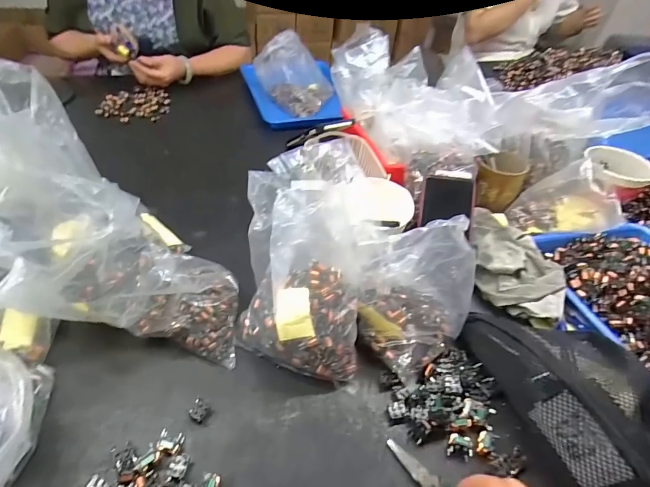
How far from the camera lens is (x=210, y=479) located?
0.34 meters

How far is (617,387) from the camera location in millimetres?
385

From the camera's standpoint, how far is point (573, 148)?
0.72 meters

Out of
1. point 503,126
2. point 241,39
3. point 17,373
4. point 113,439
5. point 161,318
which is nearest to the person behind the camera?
point 17,373

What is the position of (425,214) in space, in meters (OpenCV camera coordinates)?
(0.149, -0.043, 0.580)

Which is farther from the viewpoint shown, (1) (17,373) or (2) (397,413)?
(2) (397,413)

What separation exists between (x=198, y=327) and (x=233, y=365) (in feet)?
0.20

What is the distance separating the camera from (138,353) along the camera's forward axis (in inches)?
17.23

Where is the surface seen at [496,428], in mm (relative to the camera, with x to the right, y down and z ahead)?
(180, 196, 416)

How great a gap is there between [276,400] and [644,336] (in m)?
0.44

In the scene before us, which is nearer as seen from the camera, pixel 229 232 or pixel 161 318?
pixel 161 318

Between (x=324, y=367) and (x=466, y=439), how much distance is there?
157mm

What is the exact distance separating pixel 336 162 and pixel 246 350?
0.26m

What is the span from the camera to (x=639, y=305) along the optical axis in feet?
1.63

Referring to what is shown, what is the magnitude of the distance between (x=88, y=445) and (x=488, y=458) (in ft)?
1.29

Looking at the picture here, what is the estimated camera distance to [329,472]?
360mm

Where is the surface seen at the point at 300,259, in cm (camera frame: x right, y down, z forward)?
(-3.1, 1.9, 46.2)

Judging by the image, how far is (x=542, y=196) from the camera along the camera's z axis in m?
0.63

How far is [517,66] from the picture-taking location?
1145 mm

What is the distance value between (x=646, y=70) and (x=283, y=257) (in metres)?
0.63

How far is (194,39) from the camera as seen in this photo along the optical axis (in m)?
0.98

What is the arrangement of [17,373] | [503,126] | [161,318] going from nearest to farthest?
[17,373]
[161,318]
[503,126]

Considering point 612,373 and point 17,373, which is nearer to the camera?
point 17,373
